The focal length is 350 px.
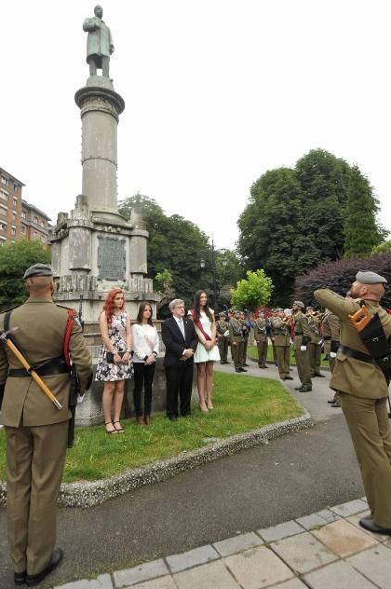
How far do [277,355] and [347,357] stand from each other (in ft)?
26.2

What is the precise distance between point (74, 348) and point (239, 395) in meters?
5.30

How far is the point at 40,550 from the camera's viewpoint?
2526 mm

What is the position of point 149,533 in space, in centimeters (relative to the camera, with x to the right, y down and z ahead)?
(-39, 204, 302)

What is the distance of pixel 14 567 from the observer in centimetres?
254

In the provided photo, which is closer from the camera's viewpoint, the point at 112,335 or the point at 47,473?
the point at 47,473

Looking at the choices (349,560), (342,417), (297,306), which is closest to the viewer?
(349,560)

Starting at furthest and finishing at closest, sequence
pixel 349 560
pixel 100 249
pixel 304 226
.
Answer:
1. pixel 304 226
2. pixel 100 249
3. pixel 349 560

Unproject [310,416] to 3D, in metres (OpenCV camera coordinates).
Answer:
(2.04, 2.14, 6.14)

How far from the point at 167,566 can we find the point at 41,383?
1.63 meters

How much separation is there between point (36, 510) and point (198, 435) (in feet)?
8.89

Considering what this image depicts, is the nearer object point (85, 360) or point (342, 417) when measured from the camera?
point (85, 360)

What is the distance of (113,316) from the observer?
5.43 meters

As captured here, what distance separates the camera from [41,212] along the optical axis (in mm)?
67264

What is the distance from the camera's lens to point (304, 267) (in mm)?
32030

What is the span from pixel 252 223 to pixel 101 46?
91.0 ft

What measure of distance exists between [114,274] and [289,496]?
635 cm

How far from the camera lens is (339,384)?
3157 millimetres

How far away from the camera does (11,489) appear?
261cm

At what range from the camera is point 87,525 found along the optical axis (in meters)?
3.18

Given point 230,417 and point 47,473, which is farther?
point 230,417

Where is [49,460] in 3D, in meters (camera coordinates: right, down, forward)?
(-1.10, 1.25, 2.66)

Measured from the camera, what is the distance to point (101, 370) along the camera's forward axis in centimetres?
523
